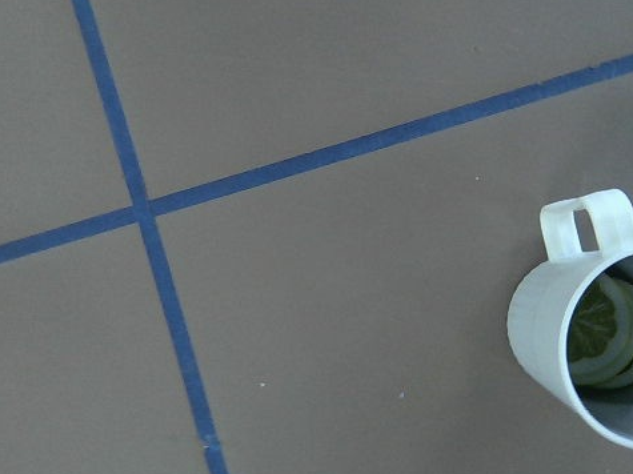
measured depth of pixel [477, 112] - 35.1 cm
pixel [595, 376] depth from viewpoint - 31.8 cm
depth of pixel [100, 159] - 36.1 cm
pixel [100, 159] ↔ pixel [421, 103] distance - 18.5 cm
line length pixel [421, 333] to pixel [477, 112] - 13.0 cm
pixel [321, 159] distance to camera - 35.5 cm
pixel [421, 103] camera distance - 35.3 cm
